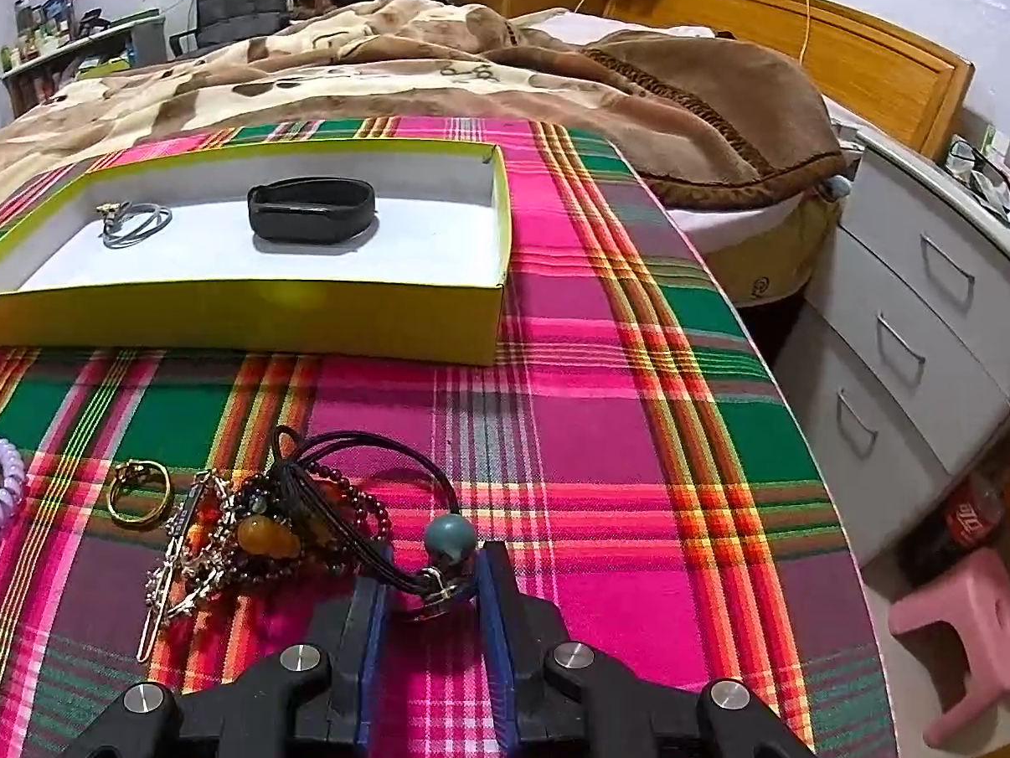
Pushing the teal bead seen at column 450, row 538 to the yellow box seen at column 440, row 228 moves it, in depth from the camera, farther
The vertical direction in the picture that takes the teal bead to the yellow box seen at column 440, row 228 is up.
